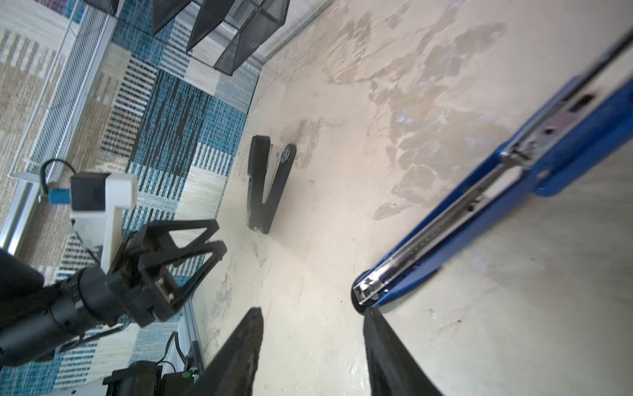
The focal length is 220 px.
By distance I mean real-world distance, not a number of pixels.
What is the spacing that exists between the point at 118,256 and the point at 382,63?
0.351 m

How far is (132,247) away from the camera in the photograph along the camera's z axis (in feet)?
0.788

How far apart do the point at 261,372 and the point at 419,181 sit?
306 mm

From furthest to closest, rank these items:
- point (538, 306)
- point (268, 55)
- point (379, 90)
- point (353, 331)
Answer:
point (268, 55), point (379, 90), point (353, 331), point (538, 306)

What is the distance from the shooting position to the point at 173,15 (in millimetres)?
518

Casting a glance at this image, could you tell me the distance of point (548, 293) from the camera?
0.118 m

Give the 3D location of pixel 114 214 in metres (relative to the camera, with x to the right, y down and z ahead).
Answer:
(-0.193, 0.017, 0.216)

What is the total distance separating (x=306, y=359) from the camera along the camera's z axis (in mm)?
243

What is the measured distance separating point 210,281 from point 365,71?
55.4cm

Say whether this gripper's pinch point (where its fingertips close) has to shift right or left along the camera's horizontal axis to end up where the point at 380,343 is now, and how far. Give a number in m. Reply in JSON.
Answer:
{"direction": "right", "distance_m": 0.023}

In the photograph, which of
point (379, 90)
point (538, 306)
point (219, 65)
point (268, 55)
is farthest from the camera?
point (268, 55)

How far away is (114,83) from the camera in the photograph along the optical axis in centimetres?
56.4

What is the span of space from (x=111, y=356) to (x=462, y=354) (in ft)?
2.923

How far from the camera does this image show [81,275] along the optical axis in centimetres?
22.7

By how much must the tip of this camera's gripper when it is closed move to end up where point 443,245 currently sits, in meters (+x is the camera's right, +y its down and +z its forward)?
(0.083, -0.021, 0.045)

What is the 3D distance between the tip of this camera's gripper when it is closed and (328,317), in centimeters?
15.6

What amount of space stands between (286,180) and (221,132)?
17.83 inches

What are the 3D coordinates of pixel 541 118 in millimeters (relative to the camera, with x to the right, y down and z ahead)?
(121, -38, 118)

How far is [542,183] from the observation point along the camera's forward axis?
12.1 cm

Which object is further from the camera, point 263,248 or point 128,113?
point 128,113

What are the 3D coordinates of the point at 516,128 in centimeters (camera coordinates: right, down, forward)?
(13.4, -4.1, 14.7)

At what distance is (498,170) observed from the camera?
0.128 m

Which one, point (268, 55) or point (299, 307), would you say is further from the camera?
point (268, 55)

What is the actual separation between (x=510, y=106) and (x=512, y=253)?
0.094 meters

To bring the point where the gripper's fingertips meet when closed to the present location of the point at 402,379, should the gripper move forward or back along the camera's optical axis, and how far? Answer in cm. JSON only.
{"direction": "back", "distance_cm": 3.4}

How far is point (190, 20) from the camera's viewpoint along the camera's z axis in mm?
628

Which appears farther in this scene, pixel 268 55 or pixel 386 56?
pixel 268 55
